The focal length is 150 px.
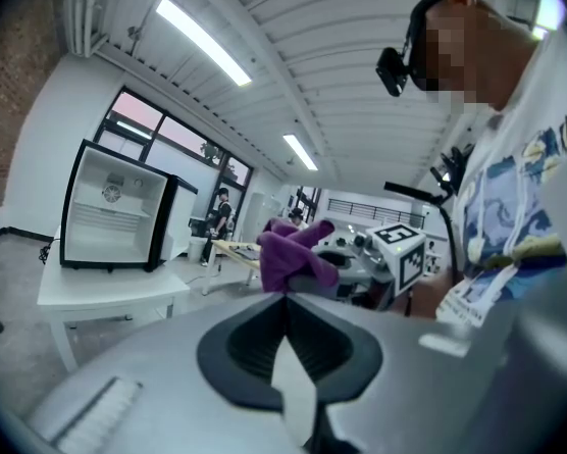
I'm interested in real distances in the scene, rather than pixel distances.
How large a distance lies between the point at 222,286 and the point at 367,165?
3204mm

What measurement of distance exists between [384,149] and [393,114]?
719 millimetres

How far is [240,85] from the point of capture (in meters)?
1.085

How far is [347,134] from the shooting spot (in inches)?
74.42

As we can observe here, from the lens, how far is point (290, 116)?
6.112 feet

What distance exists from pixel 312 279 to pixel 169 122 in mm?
3115

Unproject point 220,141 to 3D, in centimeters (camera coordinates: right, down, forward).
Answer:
(-124.8, -170.3, 267.6)

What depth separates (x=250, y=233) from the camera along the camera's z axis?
11.206 feet

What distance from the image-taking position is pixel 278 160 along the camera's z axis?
3513mm

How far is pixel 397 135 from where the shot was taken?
1.548 meters

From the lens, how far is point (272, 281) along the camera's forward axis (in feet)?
0.664

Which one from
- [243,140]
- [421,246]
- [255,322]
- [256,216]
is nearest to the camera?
[255,322]

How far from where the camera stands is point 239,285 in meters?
2.287

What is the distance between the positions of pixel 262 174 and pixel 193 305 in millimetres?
3154

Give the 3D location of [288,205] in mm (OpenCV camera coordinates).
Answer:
(132, -613, 4354)

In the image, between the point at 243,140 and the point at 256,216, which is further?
the point at 256,216

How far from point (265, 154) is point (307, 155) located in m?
1.467

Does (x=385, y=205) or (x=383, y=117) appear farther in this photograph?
(x=385, y=205)

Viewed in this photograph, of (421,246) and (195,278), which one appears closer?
(421,246)

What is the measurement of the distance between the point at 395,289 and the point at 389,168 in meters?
3.037

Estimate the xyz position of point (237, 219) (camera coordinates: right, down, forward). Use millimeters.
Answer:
(-1143, -172, 3689)

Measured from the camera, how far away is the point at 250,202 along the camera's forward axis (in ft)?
11.567

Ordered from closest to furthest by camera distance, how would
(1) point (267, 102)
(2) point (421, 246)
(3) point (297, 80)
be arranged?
(2) point (421, 246) → (3) point (297, 80) → (1) point (267, 102)
